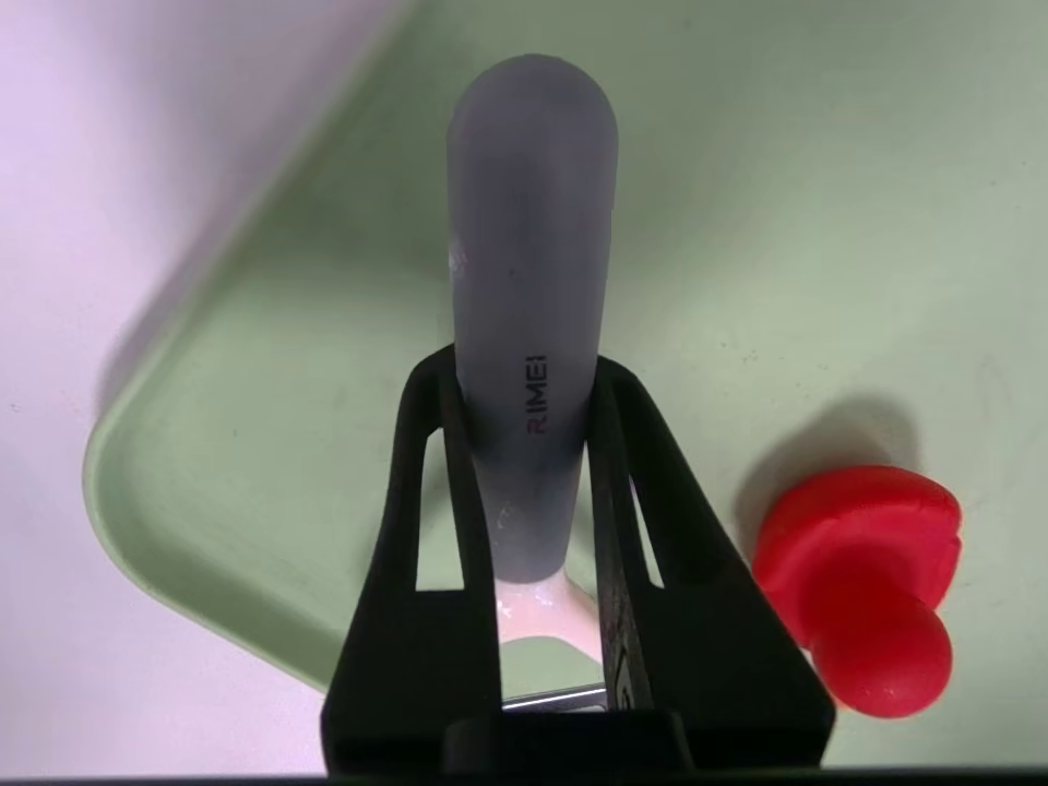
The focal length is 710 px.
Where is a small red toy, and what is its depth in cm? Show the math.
Location: (857, 538)
Edge pixels: (845, 705), (862, 466)
Apparent size = sqrt((862 - 845)^2 + (705 - 466)^2) = 240 px
Physical size ≈ 5.0 cm
Depth = focal length * physical size / apparent size = 710 * 5.0 / 240 = 14.8 cm
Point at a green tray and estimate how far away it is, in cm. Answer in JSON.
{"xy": [857, 154], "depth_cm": 13.9}
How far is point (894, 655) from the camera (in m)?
0.14
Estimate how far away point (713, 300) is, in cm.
15.0
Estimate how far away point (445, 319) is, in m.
0.15
